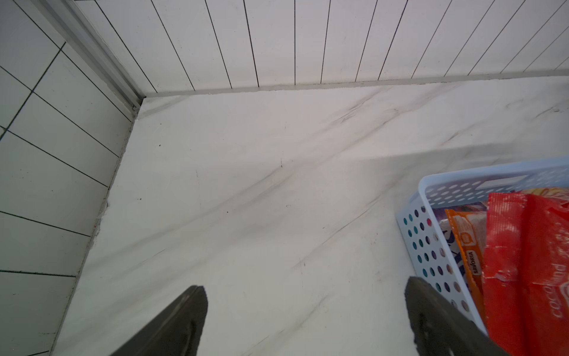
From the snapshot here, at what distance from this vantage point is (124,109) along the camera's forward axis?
0.383 metres

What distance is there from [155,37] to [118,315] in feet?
1.259

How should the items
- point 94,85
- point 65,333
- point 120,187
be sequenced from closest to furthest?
1. point 65,333
2. point 120,187
3. point 94,85

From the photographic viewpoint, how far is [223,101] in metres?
0.390

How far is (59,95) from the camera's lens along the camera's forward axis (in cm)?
28.4

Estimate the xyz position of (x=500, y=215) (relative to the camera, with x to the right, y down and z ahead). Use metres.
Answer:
(0.180, 0.030, 0.174)

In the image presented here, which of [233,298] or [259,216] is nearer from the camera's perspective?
[233,298]

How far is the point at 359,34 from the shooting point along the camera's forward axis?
1.147ft

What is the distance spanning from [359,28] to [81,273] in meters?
0.529

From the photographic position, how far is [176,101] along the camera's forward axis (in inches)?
15.31

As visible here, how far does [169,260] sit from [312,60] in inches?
15.17

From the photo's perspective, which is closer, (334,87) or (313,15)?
(313,15)

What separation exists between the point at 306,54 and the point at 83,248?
0.455 m

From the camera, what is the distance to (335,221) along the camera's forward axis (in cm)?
28.3

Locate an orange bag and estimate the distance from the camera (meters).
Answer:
(469, 246), 0.200 meters

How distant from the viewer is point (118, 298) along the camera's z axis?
0.787 ft

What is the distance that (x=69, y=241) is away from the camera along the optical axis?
10.79 inches

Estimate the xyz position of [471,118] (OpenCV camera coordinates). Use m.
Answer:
(0.332, -0.106, 0.374)
